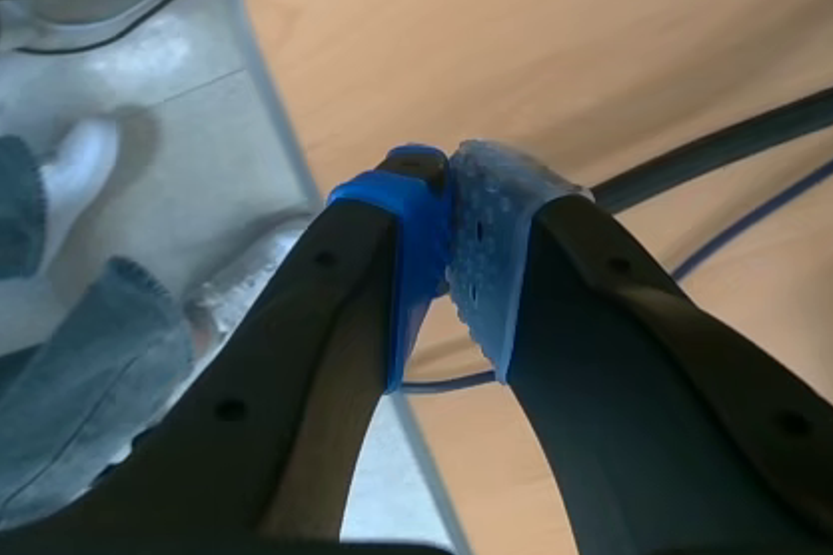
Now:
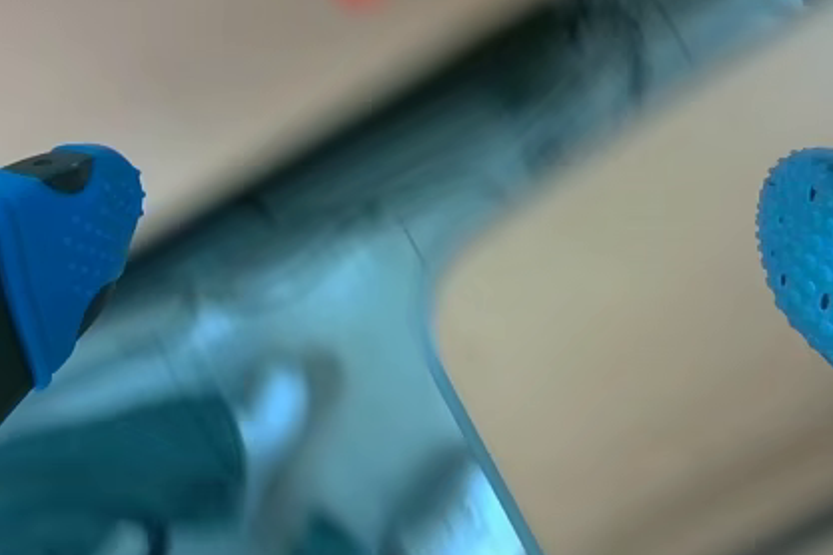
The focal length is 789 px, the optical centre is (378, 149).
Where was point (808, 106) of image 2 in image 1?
out of view
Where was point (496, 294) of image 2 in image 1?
out of view
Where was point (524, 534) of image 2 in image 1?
[298, 161]
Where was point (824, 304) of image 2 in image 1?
on the gripper
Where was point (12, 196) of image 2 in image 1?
on the gripper
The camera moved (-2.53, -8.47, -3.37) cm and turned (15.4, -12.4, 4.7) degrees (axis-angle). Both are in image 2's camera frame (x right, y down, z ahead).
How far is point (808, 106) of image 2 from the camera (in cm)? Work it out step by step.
Same point in image 1: out of view, so can't triangulate
Depth by eye ≈ 33.9 cm
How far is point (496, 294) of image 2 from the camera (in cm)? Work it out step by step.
Same point in image 1: out of view, so can't triangulate
Depth by eye ≈ 37.7 cm
